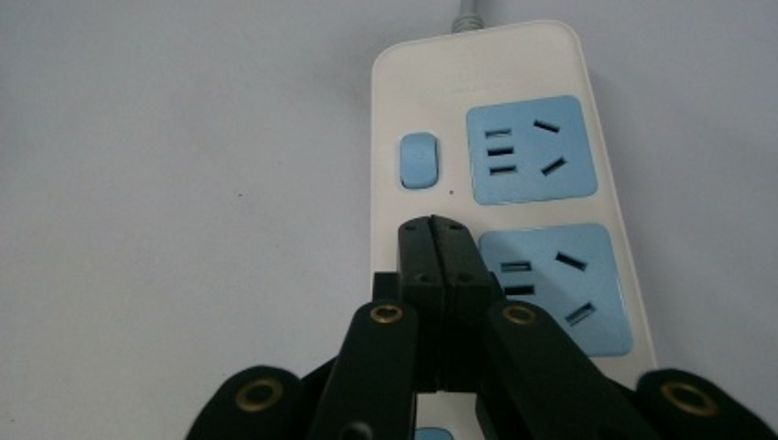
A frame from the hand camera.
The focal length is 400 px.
Can I get the width of the small blue switch seen at (419,142)? approx. 1.1 cm
Tell me the distance between the small blue switch seen at (419,142) and the white power strip seen at (490,154). approx. 2.2 cm
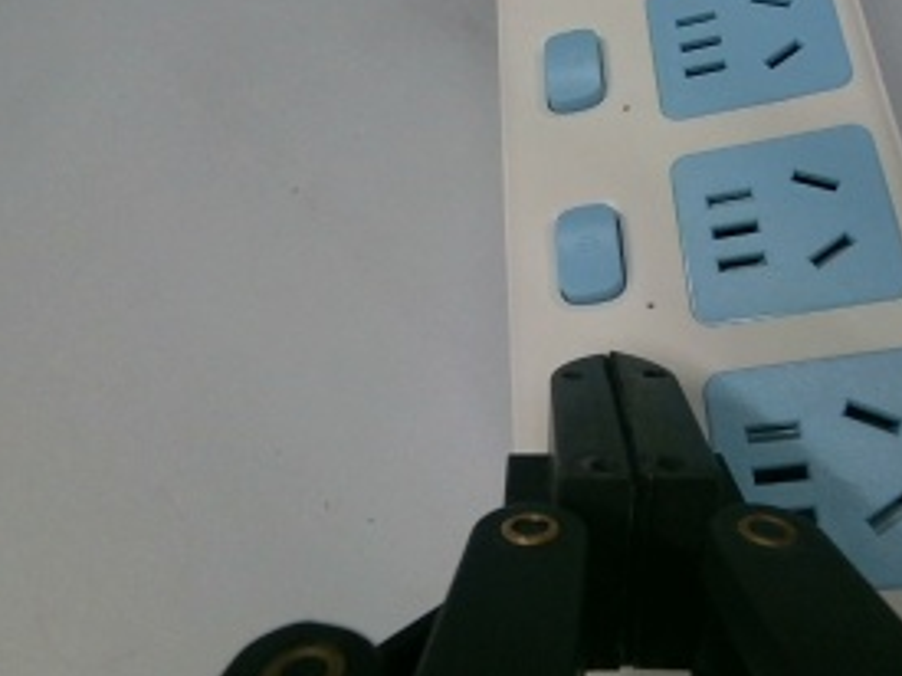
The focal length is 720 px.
Tell me the distance between the power strip seen at (719,247) and the small blue switch seen at (588,221). approx. 2.3 cm
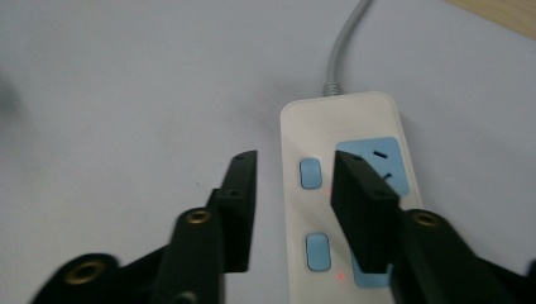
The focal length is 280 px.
Tell me the distance between the small blue switch seen at (317,242) and the power strip seen at (350,123). approx. 7.1 cm
